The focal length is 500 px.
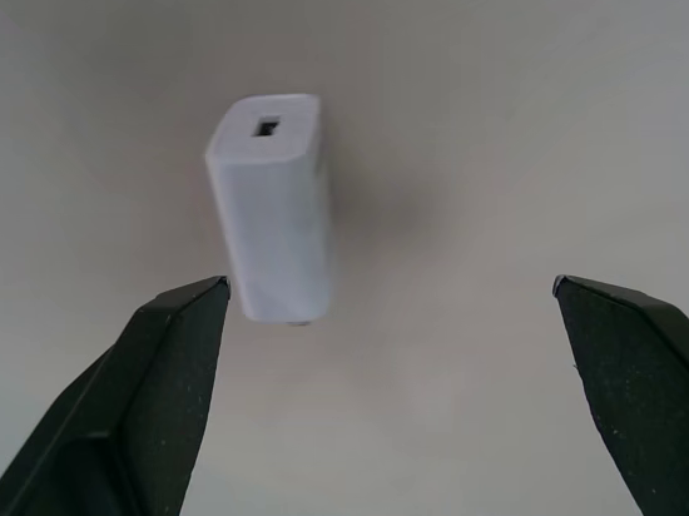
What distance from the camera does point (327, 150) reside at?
0.128m

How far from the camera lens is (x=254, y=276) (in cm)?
12.5

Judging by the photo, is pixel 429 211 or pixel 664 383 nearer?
pixel 664 383

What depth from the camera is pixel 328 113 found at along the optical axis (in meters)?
0.122

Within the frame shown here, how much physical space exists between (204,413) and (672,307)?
3.15 inches

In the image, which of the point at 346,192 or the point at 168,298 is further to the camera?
the point at 346,192

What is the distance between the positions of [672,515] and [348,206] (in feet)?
0.317

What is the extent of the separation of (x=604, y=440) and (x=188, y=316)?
0.076 m

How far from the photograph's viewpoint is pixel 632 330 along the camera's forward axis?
7.8cm

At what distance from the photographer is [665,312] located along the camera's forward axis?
3.01 inches

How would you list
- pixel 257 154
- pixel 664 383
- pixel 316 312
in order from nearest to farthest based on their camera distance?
pixel 664 383, pixel 257 154, pixel 316 312

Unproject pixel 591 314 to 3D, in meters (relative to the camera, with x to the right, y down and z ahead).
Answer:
(0.046, 0.010, 0.091)

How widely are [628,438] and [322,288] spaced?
7.5cm

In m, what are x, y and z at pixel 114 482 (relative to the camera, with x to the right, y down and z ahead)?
(-0.028, 0.028, 0.061)

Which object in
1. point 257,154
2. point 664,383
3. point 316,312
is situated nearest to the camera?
point 664,383

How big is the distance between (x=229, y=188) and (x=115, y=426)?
6.0cm

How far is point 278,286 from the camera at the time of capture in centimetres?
12.6

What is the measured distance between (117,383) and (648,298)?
82mm

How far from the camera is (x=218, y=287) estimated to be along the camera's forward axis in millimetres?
98

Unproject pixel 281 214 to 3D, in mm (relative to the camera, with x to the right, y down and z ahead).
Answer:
(-14, -10, 112)

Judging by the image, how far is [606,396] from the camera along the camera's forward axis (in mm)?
86

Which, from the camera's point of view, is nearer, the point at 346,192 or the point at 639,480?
the point at 639,480

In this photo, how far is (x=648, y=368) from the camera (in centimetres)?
7.4
